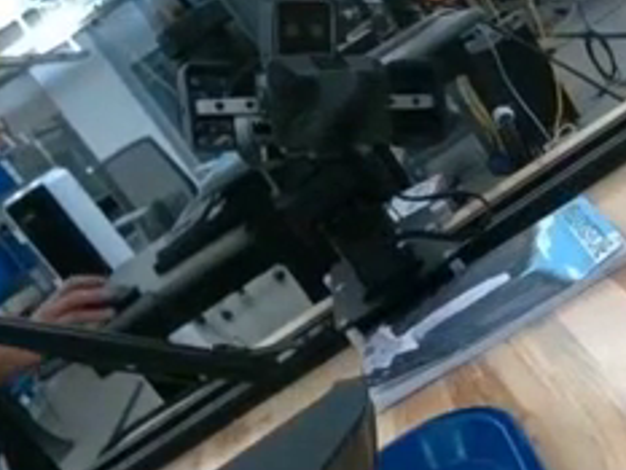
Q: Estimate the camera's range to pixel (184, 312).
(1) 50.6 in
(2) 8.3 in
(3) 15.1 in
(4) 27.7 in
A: (1) 50.6 in
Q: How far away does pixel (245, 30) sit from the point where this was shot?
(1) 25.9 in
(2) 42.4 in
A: (1) 25.9 in
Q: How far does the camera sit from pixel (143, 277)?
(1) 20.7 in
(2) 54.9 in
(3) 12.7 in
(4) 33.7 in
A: (2) 54.9 in
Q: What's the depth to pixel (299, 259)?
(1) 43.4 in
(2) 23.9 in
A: (1) 43.4 in
